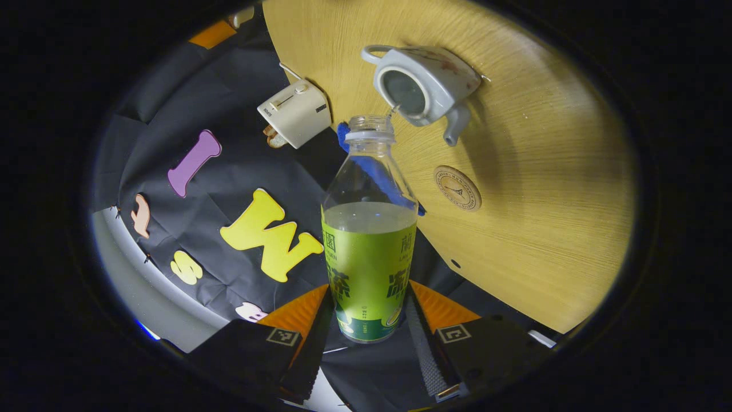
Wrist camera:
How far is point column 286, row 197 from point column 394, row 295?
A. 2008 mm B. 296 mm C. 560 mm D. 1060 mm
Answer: C.
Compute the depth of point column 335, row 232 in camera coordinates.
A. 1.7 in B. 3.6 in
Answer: B.
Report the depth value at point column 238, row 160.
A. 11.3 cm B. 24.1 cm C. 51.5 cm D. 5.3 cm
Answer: C.
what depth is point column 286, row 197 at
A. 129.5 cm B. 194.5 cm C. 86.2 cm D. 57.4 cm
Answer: D.
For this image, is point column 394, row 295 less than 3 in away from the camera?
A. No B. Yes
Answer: A.
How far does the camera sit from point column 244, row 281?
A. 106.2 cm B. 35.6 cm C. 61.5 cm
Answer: C.
